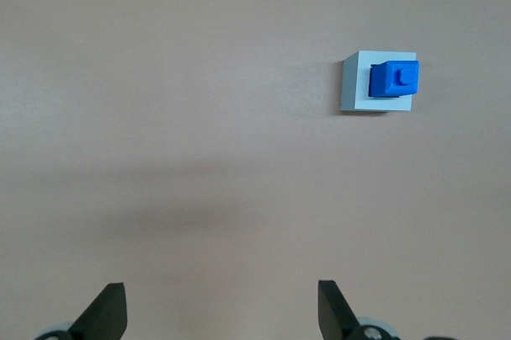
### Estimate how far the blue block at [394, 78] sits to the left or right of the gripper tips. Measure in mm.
right by 220

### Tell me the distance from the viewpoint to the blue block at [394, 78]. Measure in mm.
459

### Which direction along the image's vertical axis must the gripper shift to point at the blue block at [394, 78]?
up

